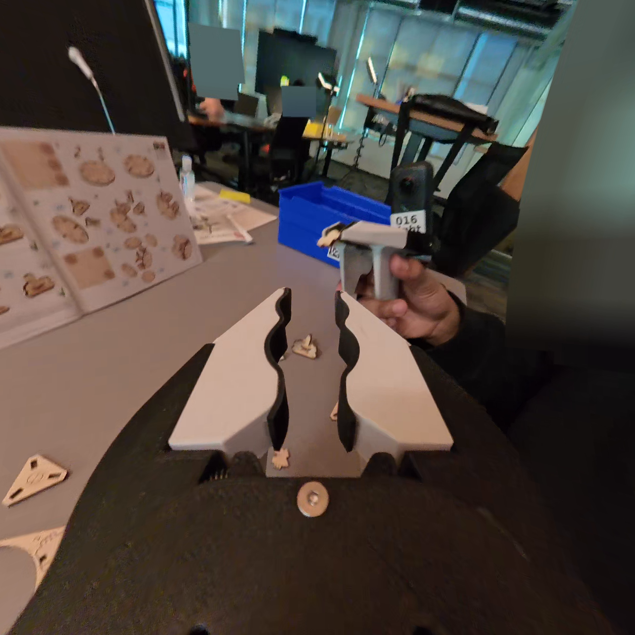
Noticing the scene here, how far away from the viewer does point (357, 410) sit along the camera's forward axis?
0.234ft

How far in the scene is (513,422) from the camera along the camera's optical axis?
295mm

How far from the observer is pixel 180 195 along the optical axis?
38.4 cm

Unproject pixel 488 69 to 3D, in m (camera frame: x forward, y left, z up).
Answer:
(4.784, -3.068, 4.446)

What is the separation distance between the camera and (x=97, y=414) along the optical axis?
8.56 inches

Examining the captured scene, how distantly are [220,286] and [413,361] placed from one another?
0.360 metres

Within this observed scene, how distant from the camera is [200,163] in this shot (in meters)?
2.780

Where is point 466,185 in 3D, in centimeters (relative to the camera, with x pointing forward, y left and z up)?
(191.0, -106.8, 94.5)

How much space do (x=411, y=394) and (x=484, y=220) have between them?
2406 mm

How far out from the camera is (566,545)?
19.8 centimetres

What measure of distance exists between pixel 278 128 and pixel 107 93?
2093 millimetres

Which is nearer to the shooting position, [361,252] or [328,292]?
[361,252]

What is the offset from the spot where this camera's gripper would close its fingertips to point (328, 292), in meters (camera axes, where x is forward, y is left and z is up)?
(0.305, -0.019, 0.029)

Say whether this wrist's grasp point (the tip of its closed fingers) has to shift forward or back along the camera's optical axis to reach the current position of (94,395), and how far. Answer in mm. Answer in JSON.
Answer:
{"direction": "forward", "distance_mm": 76}

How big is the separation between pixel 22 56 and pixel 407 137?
2.634 metres

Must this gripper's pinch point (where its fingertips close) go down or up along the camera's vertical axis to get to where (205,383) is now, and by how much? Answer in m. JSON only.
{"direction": "down", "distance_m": 0.034}

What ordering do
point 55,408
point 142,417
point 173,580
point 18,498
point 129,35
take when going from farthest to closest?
point 129,35 → point 55,408 → point 18,498 → point 142,417 → point 173,580

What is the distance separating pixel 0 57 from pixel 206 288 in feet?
0.863

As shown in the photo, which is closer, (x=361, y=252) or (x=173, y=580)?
(x=173, y=580)

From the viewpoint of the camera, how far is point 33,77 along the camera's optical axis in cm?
24.7

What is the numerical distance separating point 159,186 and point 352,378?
398mm

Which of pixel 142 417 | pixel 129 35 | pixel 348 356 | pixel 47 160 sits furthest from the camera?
pixel 129 35

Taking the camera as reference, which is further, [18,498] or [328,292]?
[328,292]

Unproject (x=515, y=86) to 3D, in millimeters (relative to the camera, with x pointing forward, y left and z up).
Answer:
(4489, -3335, 3887)

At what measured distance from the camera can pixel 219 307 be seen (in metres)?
0.357

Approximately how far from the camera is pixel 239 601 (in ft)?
0.128

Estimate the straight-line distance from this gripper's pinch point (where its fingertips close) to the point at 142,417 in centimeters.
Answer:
10.3
